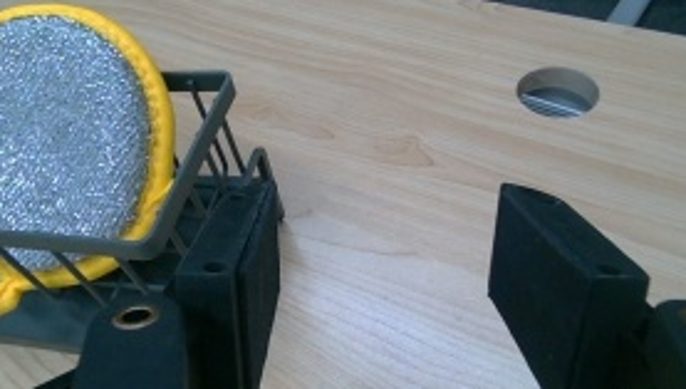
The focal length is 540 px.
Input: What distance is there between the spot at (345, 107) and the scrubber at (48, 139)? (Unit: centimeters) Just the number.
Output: 19.1
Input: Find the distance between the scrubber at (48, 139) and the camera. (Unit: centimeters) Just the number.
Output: 22.0
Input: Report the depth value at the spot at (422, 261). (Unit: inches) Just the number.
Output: 10.8
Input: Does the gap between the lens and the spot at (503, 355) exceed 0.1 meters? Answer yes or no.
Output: Yes
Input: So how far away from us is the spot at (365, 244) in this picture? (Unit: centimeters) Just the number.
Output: 28.7
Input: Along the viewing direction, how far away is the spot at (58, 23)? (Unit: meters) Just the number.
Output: 0.216
